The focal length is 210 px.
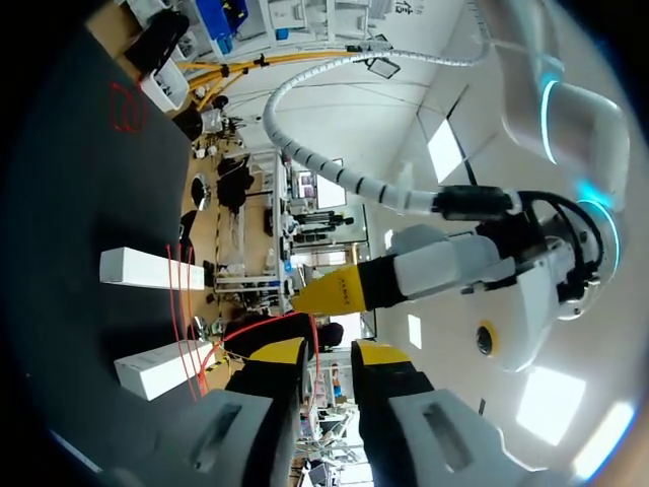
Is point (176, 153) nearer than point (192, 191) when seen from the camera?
Yes

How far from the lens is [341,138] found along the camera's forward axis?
3147 mm

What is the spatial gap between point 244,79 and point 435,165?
2.501 meters

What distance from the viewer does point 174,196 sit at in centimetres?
51.5

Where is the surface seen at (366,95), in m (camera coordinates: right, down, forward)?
(0.467, -1.931, 2.182)

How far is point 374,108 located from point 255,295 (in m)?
3.145

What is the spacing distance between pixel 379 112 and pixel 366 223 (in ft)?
12.266

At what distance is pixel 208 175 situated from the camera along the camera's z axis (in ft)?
6.286

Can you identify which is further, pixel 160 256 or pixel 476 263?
pixel 160 256

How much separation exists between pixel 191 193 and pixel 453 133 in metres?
2.716

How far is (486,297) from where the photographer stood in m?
1.590

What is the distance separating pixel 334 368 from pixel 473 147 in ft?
14.999

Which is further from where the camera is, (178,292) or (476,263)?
(178,292)

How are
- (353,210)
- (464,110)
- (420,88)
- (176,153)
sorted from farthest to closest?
1. (353,210)
2. (420,88)
3. (464,110)
4. (176,153)

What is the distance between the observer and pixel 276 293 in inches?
132.55

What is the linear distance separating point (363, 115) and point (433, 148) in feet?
3.549

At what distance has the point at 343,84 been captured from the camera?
1975 millimetres

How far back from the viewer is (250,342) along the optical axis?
1.398m

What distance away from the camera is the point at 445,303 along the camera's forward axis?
242.0 centimetres

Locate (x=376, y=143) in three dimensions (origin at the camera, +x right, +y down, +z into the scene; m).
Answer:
(0.815, -1.816, 3.334)

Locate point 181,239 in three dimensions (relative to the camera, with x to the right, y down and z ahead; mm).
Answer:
(-606, -34, 719)

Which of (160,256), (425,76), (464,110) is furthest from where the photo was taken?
(425,76)

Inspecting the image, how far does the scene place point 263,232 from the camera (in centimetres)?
389.2
